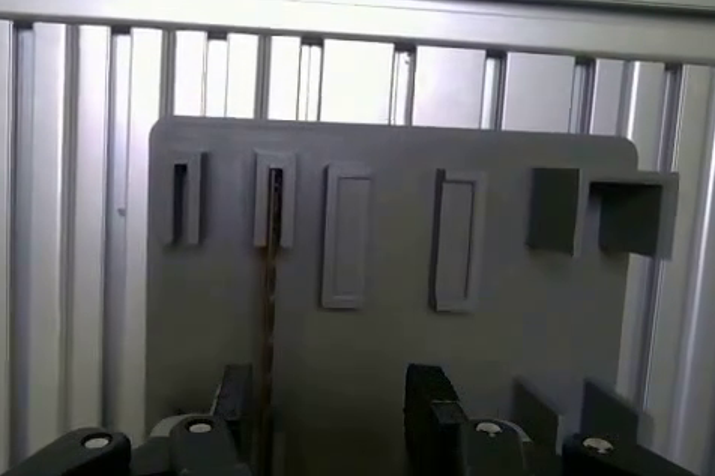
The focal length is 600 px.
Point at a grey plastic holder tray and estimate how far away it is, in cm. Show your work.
Pixel: (460, 250)
Opposite edges: (147, 320), (619, 340)
Apparent span = sqrt((619 - 147)^2 + (340 - 320)^2) = 472 px
True span ≈ 20.4 cm
Distance = focal length * true span / apparent span = 600 * 20.4 / 472 = 25.9 cm
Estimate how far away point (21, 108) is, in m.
0.247
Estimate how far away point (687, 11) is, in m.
0.254
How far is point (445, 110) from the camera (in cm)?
25.2
